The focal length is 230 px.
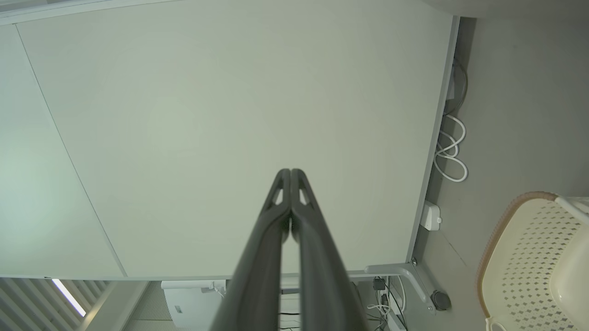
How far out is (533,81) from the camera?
433mm

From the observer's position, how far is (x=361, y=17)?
21.35 inches

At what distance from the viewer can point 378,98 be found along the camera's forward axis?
2.047 feet

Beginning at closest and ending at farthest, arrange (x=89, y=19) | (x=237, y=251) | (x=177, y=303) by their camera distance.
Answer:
(x=89, y=19) → (x=237, y=251) → (x=177, y=303)

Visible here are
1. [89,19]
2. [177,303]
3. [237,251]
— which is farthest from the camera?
[177,303]

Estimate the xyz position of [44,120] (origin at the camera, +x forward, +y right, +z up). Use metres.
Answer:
(0.631, -0.739, 0.129)

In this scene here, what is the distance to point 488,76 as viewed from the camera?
0.546m

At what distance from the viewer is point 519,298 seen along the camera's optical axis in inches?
15.92

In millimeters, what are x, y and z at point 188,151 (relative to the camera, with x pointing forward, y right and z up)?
(682, -317, 40)

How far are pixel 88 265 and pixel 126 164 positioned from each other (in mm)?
564

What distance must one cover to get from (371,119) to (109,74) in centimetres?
73.0

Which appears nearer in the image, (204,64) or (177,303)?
(204,64)

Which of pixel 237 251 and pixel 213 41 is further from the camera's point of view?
pixel 237 251

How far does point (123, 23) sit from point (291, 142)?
1.711ft

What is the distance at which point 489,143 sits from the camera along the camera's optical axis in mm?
559

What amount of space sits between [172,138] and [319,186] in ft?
1.559

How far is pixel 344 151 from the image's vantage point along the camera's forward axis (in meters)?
0.690

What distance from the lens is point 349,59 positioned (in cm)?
58.2

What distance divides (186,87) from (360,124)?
1.634 feet

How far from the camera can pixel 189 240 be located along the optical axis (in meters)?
0.831

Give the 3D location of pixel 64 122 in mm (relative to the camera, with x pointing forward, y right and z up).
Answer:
(633, -671, 123)

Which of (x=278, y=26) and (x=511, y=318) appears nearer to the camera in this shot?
(x=511, y=318)

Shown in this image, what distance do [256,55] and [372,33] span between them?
29.9 cm
